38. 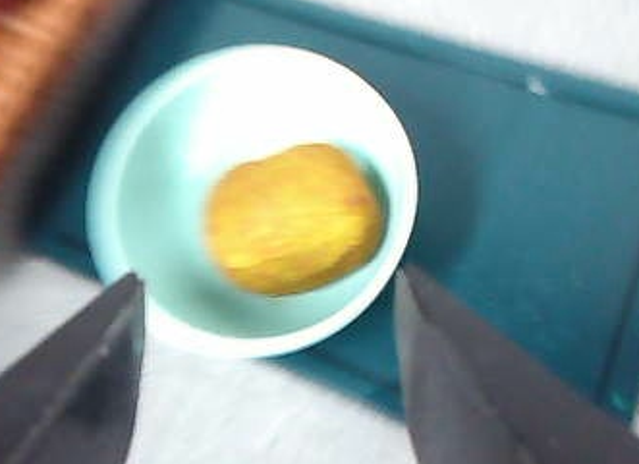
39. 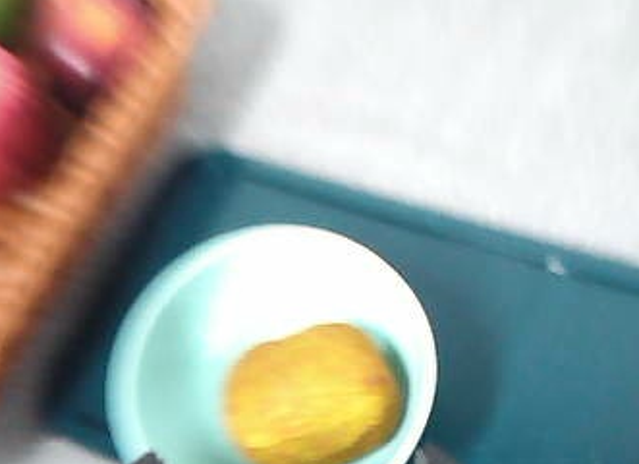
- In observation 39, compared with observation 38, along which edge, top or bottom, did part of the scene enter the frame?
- top
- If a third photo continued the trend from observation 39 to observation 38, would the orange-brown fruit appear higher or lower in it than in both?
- higher
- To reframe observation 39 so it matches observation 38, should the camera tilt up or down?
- down
